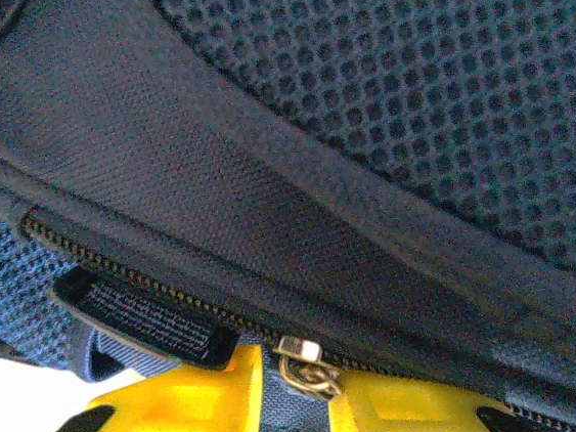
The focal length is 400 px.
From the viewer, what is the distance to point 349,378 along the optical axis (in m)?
0.07

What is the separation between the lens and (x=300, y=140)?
6.8 cm

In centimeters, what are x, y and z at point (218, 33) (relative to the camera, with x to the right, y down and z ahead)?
(-1.2, -3.1, 6.9)

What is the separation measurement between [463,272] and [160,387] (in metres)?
0.06

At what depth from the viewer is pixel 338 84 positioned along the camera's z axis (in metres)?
0.07

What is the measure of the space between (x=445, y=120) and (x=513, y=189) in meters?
0.01

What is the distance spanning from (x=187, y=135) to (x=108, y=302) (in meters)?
0.04

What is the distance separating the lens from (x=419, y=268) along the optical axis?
2.64 inches

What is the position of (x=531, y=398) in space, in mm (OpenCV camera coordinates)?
(43, 32, 69)

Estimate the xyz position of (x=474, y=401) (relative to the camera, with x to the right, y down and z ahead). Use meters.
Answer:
(0.031, 0.031, 0.065)

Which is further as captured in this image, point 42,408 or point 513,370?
point 42,408

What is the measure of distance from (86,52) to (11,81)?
0.02m

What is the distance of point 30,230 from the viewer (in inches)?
2.95

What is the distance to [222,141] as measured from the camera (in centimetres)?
7.1

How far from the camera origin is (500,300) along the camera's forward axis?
0.06 m

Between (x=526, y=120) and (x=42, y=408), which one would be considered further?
(x=42, y=408)

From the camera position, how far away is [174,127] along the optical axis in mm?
72

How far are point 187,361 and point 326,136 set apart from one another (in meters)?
0.05

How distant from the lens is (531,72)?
6.3 cm

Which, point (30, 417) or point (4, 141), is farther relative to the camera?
point (30, 417)
